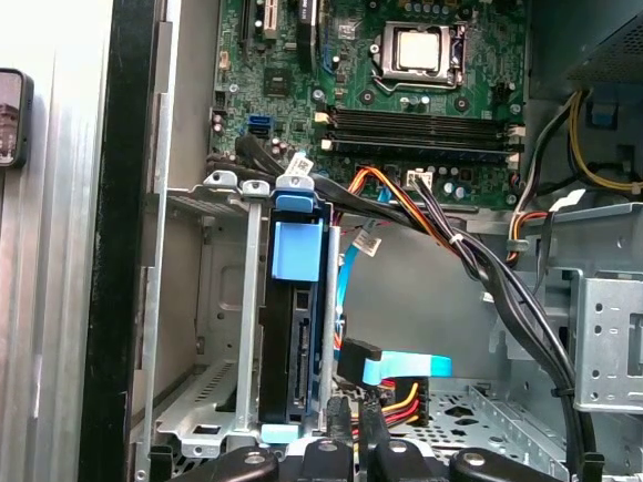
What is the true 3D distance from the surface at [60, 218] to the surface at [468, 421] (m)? 0.346
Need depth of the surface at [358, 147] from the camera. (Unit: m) 0.324
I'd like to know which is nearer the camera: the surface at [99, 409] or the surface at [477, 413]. surface at [99, 409]
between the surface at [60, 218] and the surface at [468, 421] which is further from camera surface at [60, 218]
